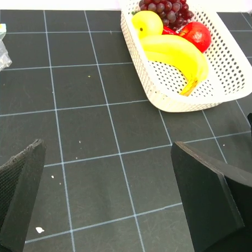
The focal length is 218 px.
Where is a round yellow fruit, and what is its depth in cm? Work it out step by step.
Location: (146, 22)
Endpoints: (145, 10), (150, 35)
Size in pixels = √((150 − 145)² + (35 − 10)²) = 25 px
True size ≈ 5.8 cm
Distance = focal length × true size / size in pixels = 218 × 5.8 / 25 = 50.6 cm
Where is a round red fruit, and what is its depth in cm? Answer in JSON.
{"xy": [197, 36], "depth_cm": 49.4}
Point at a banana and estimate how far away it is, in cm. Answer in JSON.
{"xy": [176, 53], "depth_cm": 47.8}
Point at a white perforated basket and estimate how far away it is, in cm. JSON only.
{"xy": [237, 80], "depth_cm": 45.9}
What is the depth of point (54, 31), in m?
0.52
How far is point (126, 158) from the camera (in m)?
0.40
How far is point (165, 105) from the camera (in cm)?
42.6
